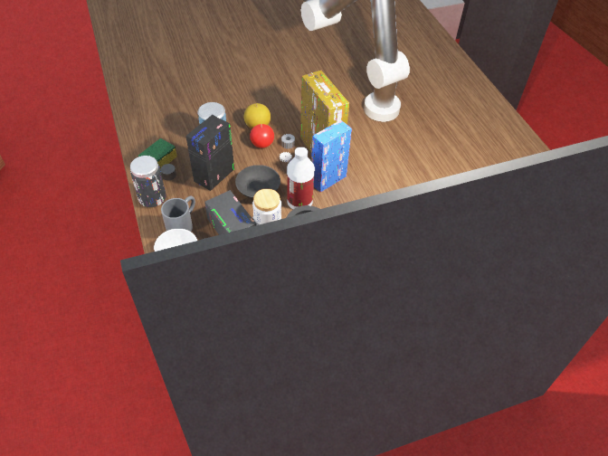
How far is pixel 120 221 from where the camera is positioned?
2528 millimetres

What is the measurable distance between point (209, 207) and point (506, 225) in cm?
70.3

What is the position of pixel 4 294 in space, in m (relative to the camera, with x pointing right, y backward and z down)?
(-1.151, -2.288, 0.256)

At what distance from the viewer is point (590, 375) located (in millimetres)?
2133

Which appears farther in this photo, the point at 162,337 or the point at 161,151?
the point at 161,151

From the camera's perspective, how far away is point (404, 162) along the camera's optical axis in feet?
5.43

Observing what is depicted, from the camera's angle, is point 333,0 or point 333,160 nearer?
point 333,160

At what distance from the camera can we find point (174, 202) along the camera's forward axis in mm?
1460

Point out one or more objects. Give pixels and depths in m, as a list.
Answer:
- box [330,155]: 1.496 m
- jar [147,181]: 1.453 m
- mug [177,210]: 1.485 m

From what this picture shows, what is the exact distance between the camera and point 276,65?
6.303ft

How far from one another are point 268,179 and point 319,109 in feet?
0.76

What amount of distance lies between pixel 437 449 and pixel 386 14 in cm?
136.2

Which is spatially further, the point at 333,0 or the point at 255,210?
the point at 333,0

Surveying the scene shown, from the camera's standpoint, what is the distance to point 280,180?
5.107 feet

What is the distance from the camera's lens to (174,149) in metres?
1.62

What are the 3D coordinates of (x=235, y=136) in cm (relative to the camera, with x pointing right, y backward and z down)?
(-19.6, -170.9, -26.4)

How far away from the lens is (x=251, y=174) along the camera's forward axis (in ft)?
5.23

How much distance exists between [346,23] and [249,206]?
0.90 meters
